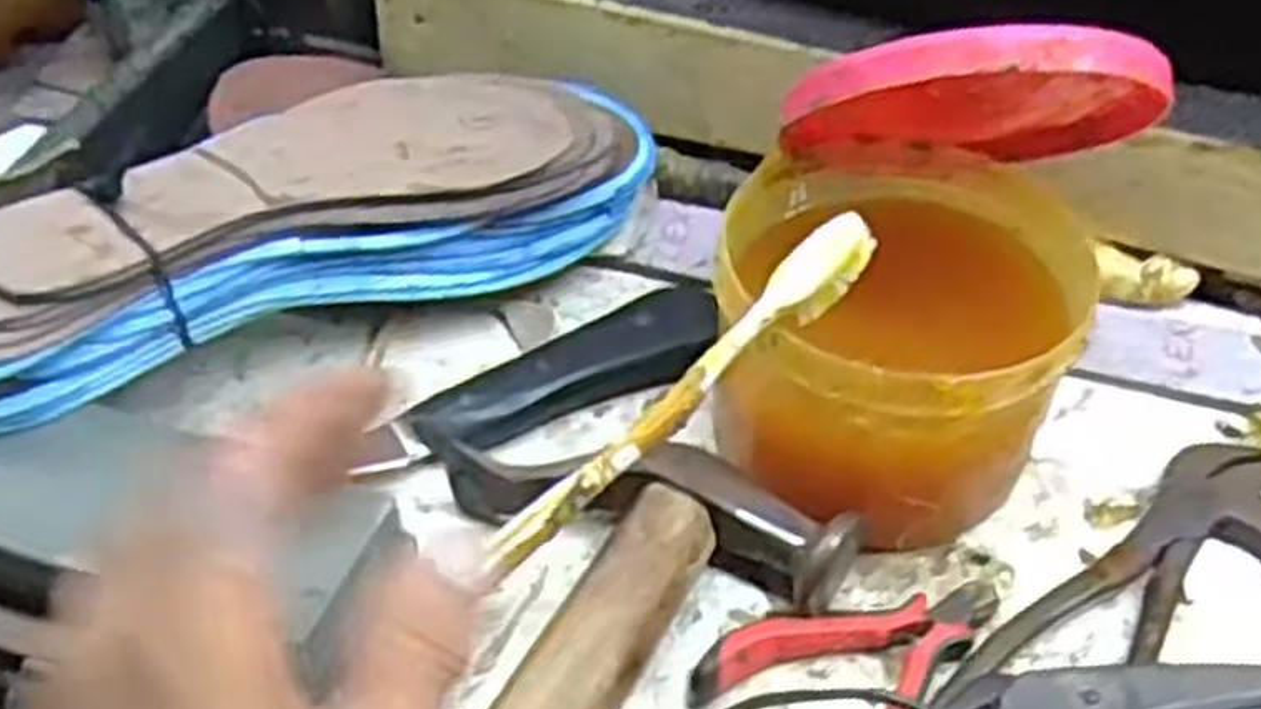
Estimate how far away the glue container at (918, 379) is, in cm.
43.3
